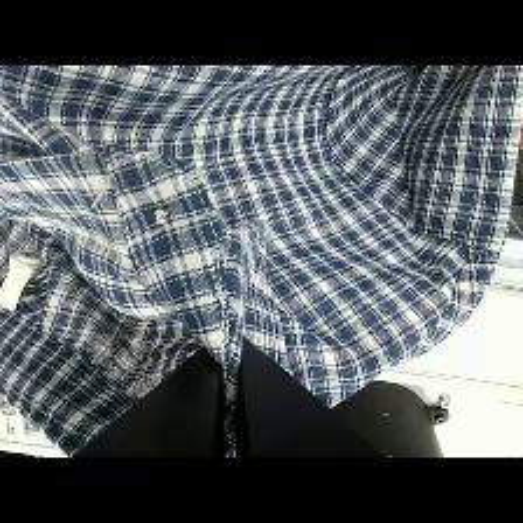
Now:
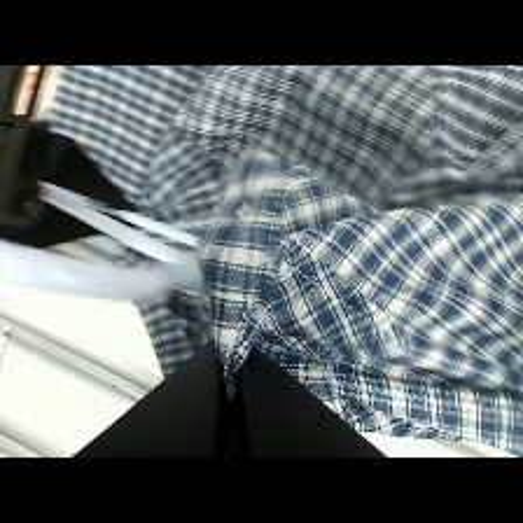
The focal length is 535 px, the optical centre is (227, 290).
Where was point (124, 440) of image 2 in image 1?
on the gripper
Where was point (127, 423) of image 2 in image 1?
on the gripper
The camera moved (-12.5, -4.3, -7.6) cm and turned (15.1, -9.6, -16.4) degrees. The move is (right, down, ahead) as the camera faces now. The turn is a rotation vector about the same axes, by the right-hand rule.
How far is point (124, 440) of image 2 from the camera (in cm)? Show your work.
In image 1: it moves with the camera, so can't triangulate
Estimated depth ≈ 10.2 cm
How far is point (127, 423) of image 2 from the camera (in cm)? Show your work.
In image 1: it moves with the camera, so can't triangulate
Estimated depth ≈ 10.3 cm
